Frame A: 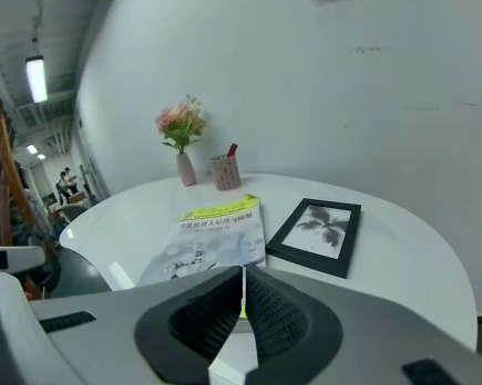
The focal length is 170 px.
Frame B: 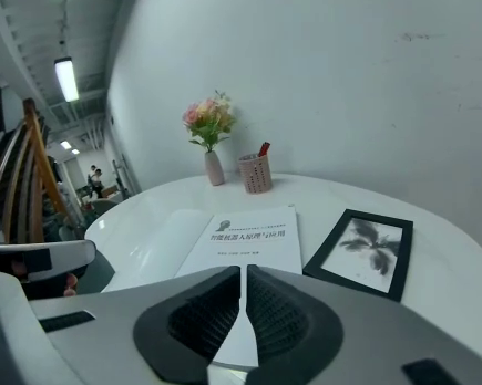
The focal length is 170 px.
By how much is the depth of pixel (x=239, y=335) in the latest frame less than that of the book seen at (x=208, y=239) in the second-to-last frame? 14.4 cm
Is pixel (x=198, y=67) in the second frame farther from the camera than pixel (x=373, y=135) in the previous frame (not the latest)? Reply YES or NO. YES
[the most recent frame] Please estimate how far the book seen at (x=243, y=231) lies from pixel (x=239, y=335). approx. 16.9 cm
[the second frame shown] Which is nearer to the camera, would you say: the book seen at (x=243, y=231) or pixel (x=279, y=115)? the book seen at (x=243, y=231)
